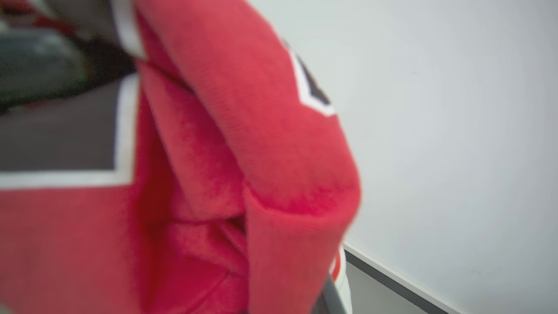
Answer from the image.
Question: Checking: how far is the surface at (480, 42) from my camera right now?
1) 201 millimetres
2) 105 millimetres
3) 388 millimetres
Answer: 3) 388 millimetres

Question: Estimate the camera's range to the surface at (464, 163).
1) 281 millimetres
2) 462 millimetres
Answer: 2) 462 millimetres

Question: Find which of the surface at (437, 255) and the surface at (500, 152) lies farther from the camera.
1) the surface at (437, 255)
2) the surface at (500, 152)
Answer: 1) the surface at (437, 255)

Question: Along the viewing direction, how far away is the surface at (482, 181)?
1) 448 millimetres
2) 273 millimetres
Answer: 1) 448 millimetres

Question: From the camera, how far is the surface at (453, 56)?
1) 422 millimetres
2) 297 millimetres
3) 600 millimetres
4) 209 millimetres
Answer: 1) 422 millimetres

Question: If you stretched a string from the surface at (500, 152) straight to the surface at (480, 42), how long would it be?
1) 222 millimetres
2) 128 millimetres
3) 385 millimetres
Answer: 1) 222 millimetres

